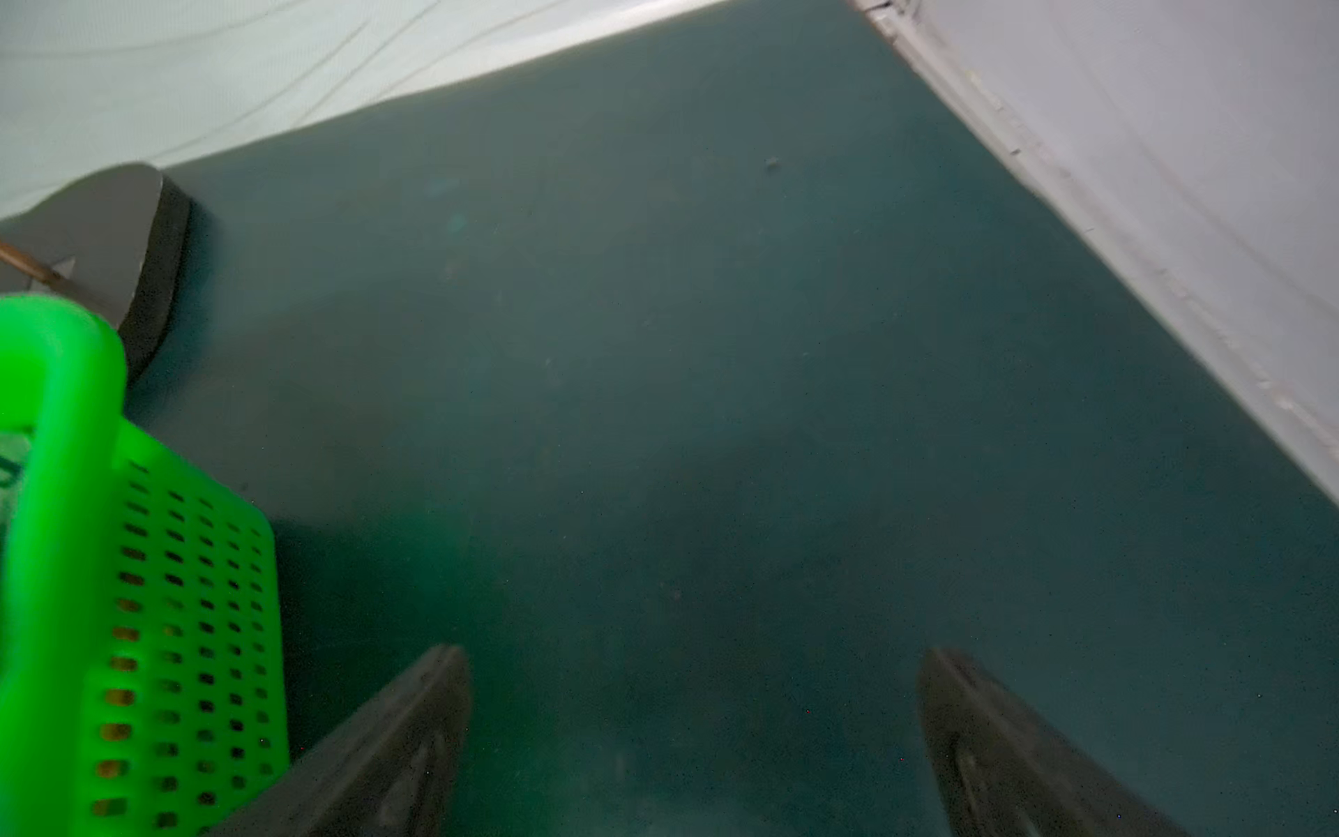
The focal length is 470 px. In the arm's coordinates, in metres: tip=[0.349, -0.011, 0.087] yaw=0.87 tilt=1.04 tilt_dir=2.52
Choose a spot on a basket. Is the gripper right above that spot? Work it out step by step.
Basket: pixel (182, 652)
Going straight down, the gripper lands at: (714, 699)
Gap right in the picture ≈ -0.153 m
Gap up in the picture ≈ 0.009 m
Picture right, in the arm's axes = (cos(yaw), sin(yaw)) = (cos(0.87), sin(0.87)) = (0.645, 0.764)
Picture up, in the arm's axes = (-sin(yaw), cos(yaw)) = (-0.764, 0.645)
Move = gap right × picture right + gap up × picture up = -0.153 × (0.645, 0.764) + 0.009 × (-0.764, 0.645) = (-0.106, -0.111) m
Goal = tip + move = (0.349, -0.011) + (-0.106, -0.111) = (0.243, -0.122) m
Length of the move = √((-0.106)² + (-0.111)²) = 0.153 m
Lined up (within 0.02 m)? 0.153 ≥ 0.02, so no
